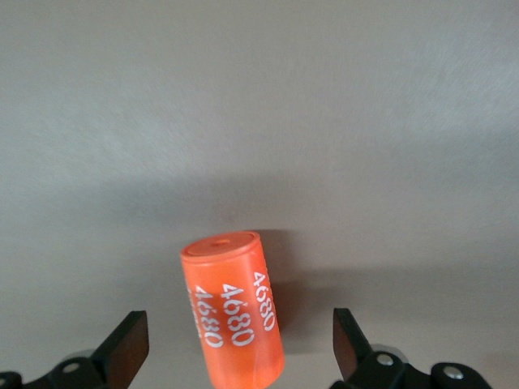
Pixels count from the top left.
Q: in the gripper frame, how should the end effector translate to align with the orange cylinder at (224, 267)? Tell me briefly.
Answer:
Translate 0.9cm left and 2.6cm up.
